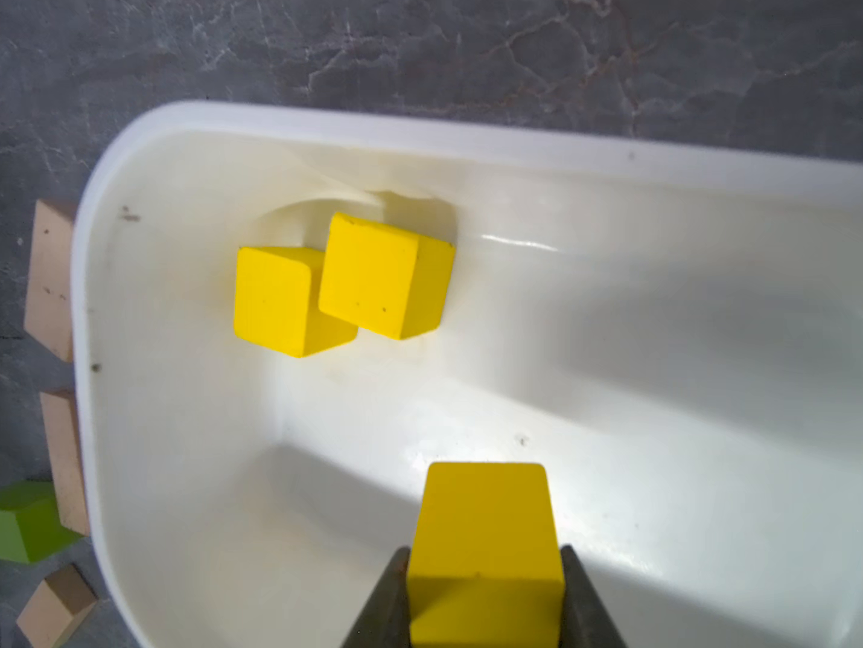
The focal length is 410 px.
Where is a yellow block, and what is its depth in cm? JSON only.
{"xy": [485, 518], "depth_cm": 8.9}
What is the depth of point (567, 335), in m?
0.135
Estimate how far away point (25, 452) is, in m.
0.254
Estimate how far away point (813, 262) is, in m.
0.113
